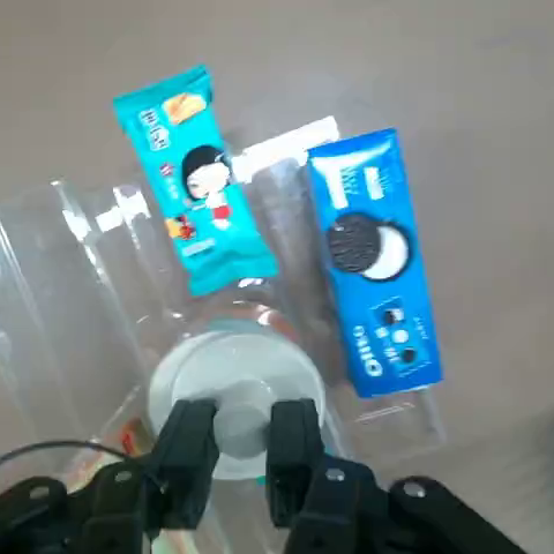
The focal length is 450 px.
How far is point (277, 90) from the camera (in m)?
0.36
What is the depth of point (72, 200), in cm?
37.0
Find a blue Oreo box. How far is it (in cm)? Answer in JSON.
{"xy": [374, 260], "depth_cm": 29.7}
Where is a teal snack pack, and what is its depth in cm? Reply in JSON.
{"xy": [169, 121], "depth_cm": 24.5}
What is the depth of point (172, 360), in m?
0.17
